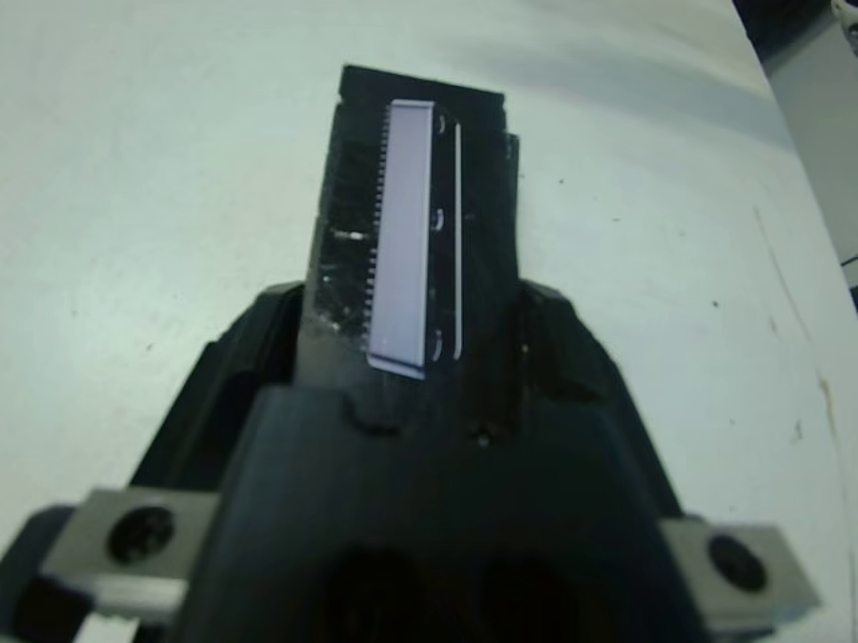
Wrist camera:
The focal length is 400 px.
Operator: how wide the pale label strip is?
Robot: Approx. 0.5 inches.
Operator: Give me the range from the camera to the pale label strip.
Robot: Approx. 4.3 inches.
